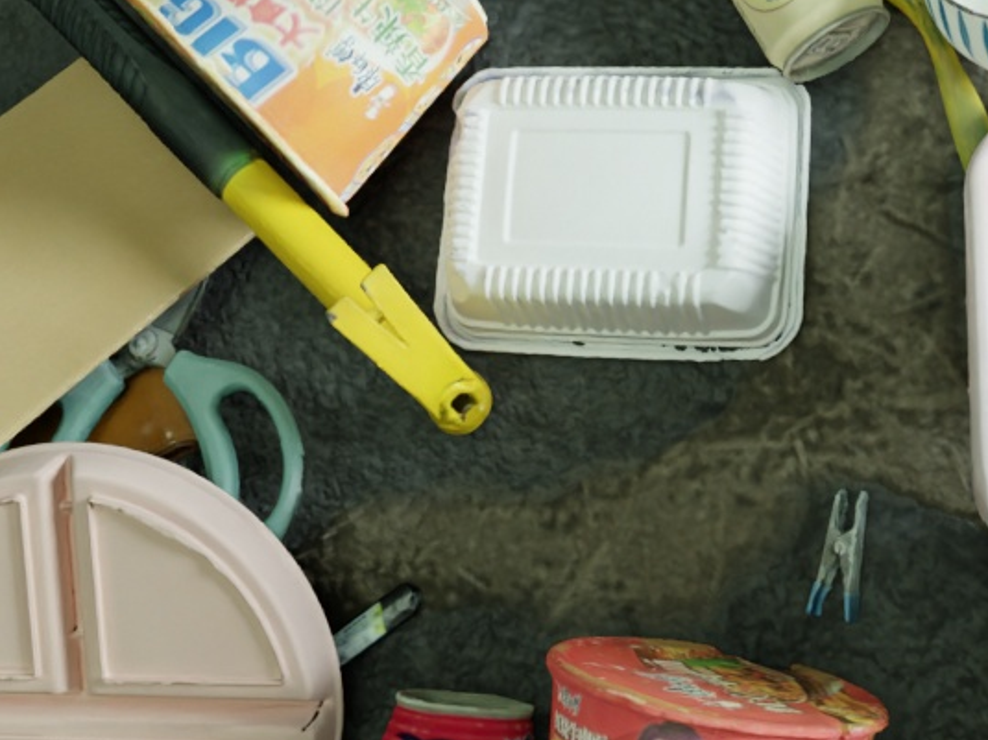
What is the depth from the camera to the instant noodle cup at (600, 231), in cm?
76.5
